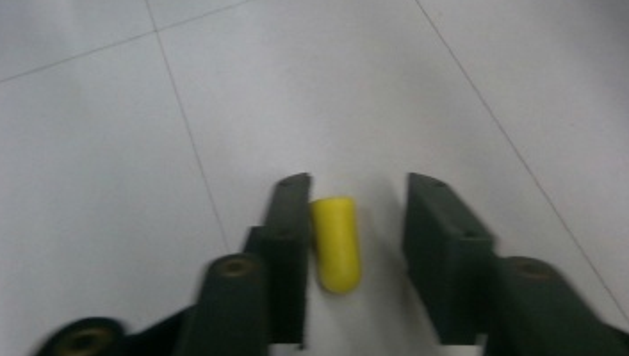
Question: In terms of distance from the camera, by what margin does the spot at pixel (38, 16) exceed the white worktop seen at (81, 153)?
Answer: 2.1 centimeters

Question: Checking: how far is the white worktop seen at (81, 153) from the spot at pixel (599, 73)?
Answer: 17.4 centimeters

Question: Could you estimate how far the spot at pixel (599, 73) is from the camera?
Answer: 12.9 centimeters

Question: Which is the far one, the spot at pixel (405, 59) or the spot at pixel (125, 251)?
Answer: the spot at pixel (405, 59)

Question: What depth does the camera see the spot at pixel (519, 70) at?
Answer: 13.1 centimeters

Question: Checking: how far is the spot at pixel (405, 152) from my camera right now?
Answer: 12.2 centimeters

Question: Under 6 centimeters from the camera, the spot at pixel (508, 193)? Answer yes or no.
Answer: no

